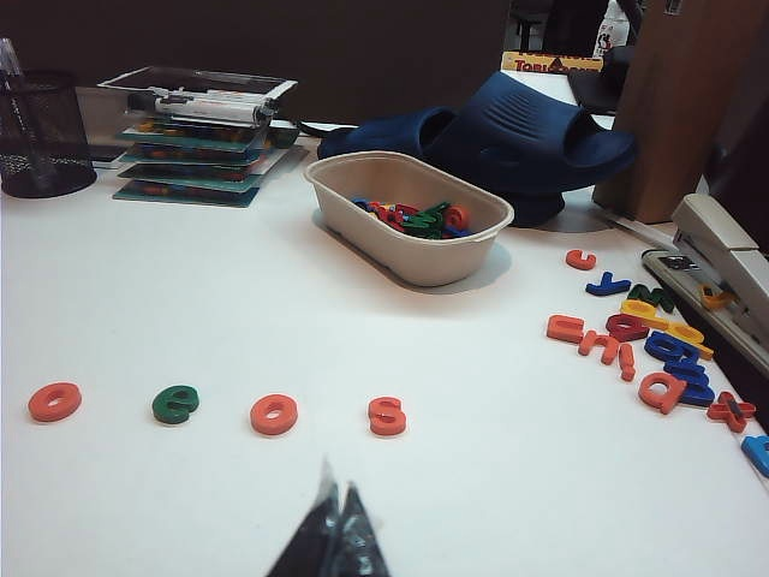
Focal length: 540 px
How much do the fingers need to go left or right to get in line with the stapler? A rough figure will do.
Maybe 24 cm right.
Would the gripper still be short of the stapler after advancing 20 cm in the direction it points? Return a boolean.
true
